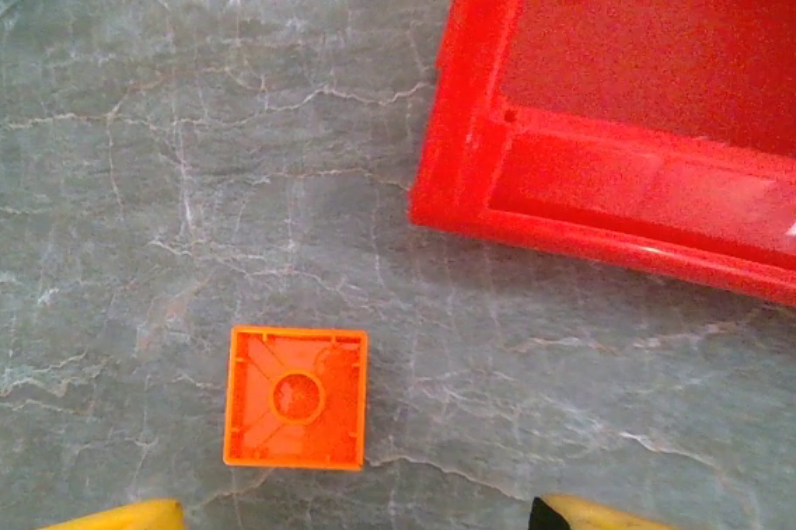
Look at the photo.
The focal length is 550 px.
Horizontally in the photo, is the path from the red plastic three-bin tray at (461, 153) to the small square orange plastic brick at (297, 397) to the right or to the left?
left

The small square orange plastic brick at (297, 397) doesn't move. Which direction in the frame, up or down, does the red plastic three-bin tray at (461, 153) have to travel to reach it?
down

